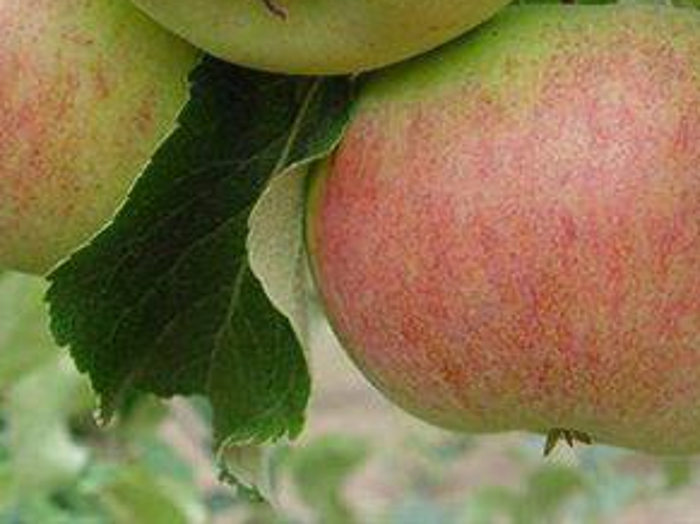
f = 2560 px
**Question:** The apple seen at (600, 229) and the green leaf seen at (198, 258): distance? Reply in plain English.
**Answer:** Around 6.8 cm.

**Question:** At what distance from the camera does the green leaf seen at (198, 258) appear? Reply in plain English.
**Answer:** I'd say 38.1 cm.

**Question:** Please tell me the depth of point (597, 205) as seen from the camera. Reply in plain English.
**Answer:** The depth is 34.2 cm.

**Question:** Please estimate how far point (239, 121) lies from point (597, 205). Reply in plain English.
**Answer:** That's roughly 5.8 cm.

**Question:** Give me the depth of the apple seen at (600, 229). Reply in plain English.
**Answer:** 34.2 cm from the camera.

